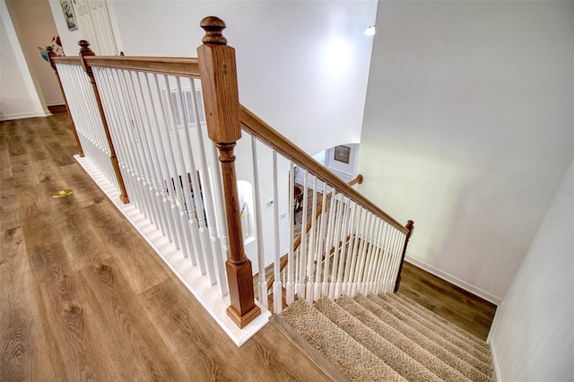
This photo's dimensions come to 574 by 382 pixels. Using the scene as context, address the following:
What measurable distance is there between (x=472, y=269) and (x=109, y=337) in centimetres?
399

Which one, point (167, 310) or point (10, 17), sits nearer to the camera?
point (167, 310)

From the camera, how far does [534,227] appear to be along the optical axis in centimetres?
286

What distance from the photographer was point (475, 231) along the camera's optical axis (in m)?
3.32

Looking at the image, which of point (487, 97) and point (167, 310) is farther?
point (487, 97)

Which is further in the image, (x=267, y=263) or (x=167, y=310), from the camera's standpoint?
(x=267, y=263)

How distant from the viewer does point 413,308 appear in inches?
113

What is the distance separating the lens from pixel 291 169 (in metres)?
1.10

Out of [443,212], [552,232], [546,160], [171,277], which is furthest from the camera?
[443,212]

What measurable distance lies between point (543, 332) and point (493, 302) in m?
2.27

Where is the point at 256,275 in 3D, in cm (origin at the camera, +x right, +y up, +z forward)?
(-50, -136, 423)

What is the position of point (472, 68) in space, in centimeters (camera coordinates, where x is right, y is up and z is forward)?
(202, 134, 287)

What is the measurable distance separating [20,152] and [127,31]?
6.48ft

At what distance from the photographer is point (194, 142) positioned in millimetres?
3145

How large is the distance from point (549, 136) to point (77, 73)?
4.15m

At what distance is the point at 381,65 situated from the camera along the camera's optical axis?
3529mm

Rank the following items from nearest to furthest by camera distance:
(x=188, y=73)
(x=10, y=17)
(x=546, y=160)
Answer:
(x=188, y=73) → (x=546, y=160) → (x=10, y=17)

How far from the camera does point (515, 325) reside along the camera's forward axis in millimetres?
2135

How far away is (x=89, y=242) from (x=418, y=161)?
3657 mm

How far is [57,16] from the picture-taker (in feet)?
12.6

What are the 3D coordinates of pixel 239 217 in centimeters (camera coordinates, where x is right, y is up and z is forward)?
(-18, -10, 100)

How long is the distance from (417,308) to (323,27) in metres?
4.50

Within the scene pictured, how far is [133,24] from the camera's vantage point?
2.74 m
